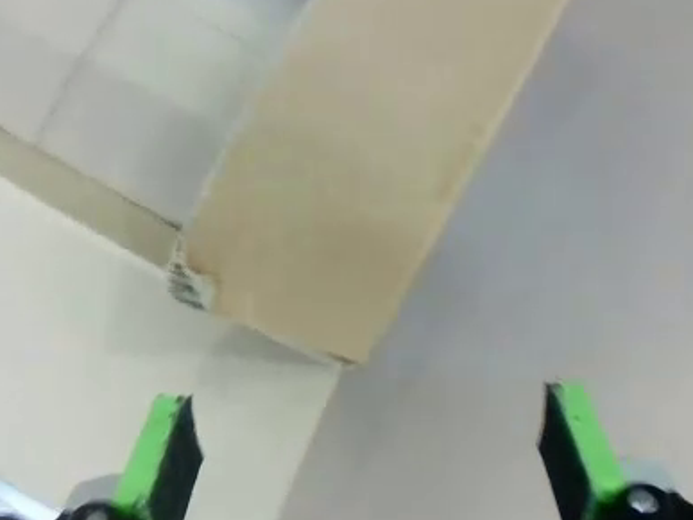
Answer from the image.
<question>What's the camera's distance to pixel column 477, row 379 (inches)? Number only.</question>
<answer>17.6</answer>
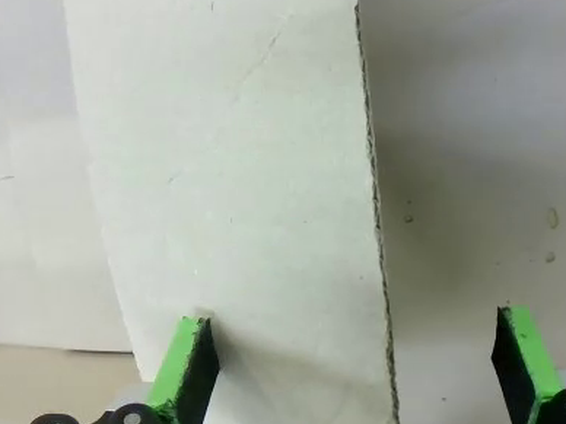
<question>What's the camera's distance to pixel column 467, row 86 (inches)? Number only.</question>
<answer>9.6</answer>
